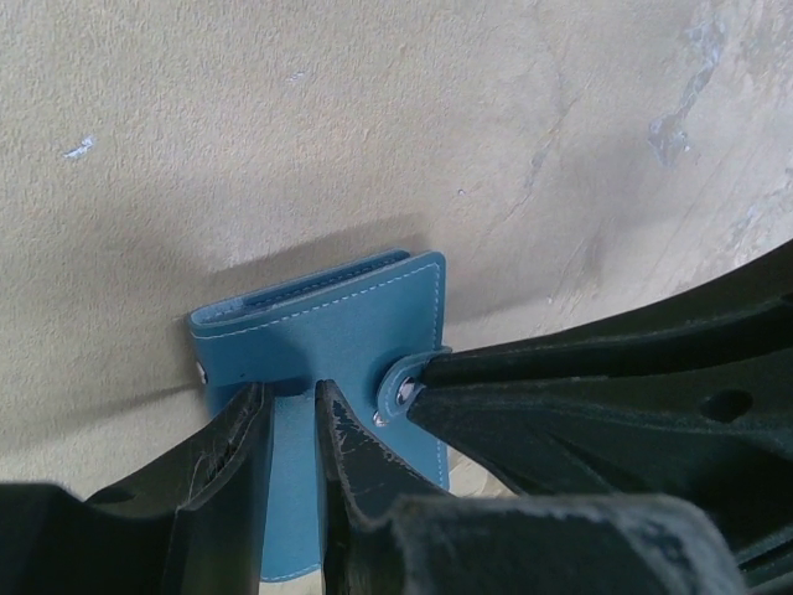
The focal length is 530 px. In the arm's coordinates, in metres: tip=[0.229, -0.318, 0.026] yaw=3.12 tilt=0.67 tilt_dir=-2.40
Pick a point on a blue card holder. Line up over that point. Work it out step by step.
Blue card holder: at (332, 325)
Where the gripper would land: (285, 385)
Offset right in the image ~ 0.015 m
Offset up in the image ~ 0.016 m
Image right, in the arm's axes = (cos(yaw), sin(yaw)) = (cos(3.12), sin(3.12)) = (-1.000, 0.022)
Image up, in the arm's axes = (-sin(yaw), cos(yaw)) = (-0.022, -1.000)
Move = offset right * image right + offset up * image up = 0.015 * (-1.000, 0.022) + 0.016 * (-0.022, -1.000) = (-0.015, -0.016) m
New position = tip + move = (0.229, -0.318) + (-0.015, -0.016) = (0.214, -0.334) m
Length of the move = sqrt((-0.015)**2 + (-0.016)**2) = 0.022 m
Lined up to begin with (within 0.02 m)? 0.022 >= 0.02, so no
